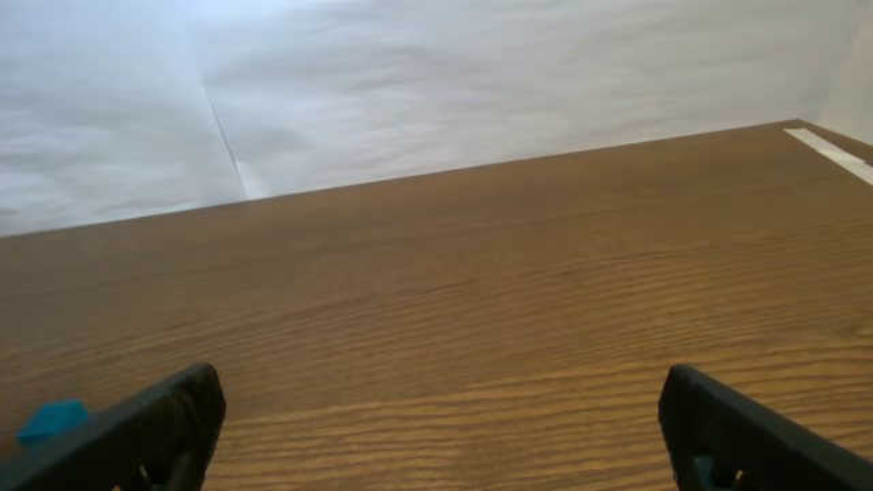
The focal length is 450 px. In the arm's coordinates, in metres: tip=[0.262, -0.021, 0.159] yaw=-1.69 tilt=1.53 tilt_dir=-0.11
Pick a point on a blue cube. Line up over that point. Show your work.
Blue cube: at (51, 419)
Spot straight below the gripper: below the picture
Offset right in the picture ~ -0.284 m
Offset up in the picture ~ 0.125 m
Picture right, in the arm's axes = (cos(yaw), sin(yaw)) = (cos(-1.69), sin(-1.69)) = (-0.119, -0.993)
Picture up, in the arm's axes = (-sin(yaw), cos(yaw)) = (0.993, -0.119)
Move = offset right * picture right + offset up * picture up = -0.284 * (-0.119, -0.993) + 0.125 * (0.993, -0.119) = (0.158, 0.267) m
Goal = tip + move = (0.262, -0.021) + (0.158, 0.267) = (0.420, 0.246) m
Distance to move = sqrt(0.158**2 + 0.267**2) = 0.310 m
Lined up before the move (within 0.02 m)? 0.310 >= 0.02, so no
